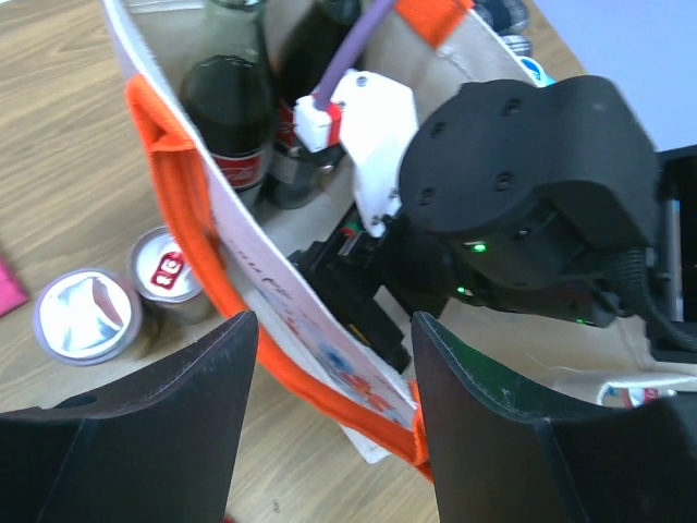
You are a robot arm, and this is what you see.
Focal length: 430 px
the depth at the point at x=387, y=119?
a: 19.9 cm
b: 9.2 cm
a

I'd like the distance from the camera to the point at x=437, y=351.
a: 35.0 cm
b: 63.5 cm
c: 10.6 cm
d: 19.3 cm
c

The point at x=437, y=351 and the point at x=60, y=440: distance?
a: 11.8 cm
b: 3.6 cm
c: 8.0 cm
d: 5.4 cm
c

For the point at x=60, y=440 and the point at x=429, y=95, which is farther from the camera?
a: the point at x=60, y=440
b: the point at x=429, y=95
b

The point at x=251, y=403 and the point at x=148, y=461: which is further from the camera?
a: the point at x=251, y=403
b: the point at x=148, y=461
a

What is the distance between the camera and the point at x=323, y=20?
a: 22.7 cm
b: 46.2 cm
a

